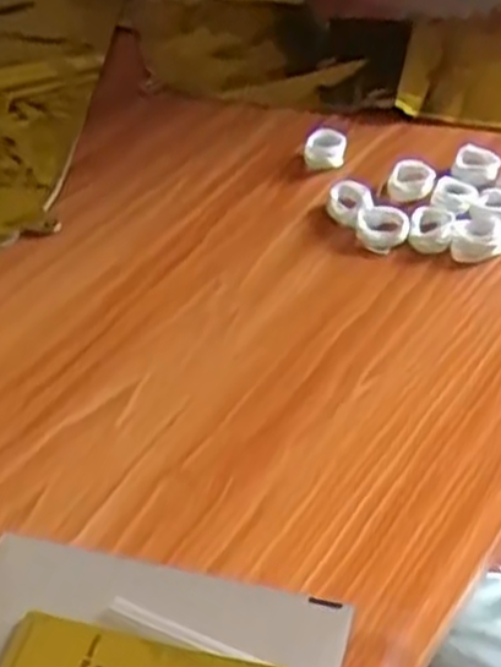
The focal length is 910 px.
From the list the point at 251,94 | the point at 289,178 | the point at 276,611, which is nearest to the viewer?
the point at 276,611

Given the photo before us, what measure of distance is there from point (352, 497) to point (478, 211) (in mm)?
220

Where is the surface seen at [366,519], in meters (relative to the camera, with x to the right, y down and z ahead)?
(0.051, 0.082, 0.393)

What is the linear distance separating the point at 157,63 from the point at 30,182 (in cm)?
18.4

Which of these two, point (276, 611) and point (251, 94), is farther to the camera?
point (251, 94)

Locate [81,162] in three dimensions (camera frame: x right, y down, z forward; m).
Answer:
(-0.106, -0.107, 0.611)

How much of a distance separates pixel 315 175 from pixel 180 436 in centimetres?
21.7

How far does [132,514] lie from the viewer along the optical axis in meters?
0.427

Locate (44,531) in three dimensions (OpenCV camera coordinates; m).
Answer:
(-0.095, 0.092, 0.425)

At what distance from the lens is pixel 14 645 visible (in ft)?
1.224

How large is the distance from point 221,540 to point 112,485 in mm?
64

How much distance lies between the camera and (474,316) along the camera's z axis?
49.0 centimetres

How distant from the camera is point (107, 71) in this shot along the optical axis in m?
0.662

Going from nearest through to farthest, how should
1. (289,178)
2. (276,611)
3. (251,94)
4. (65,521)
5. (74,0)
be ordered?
(276,611), (65,521), (289,178), (251,94), (74,0)

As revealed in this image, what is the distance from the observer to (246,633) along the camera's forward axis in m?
0.368

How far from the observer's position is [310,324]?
1.581ft

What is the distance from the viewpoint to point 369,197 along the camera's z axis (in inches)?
21.49

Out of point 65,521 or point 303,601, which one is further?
point 65,521

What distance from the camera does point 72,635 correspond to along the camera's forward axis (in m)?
0.370

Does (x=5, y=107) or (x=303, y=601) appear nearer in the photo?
(x=303, y=601)

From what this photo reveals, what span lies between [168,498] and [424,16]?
461 millimetres

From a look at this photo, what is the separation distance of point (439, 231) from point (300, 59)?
29.1cm

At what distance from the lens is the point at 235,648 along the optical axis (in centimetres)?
36.5
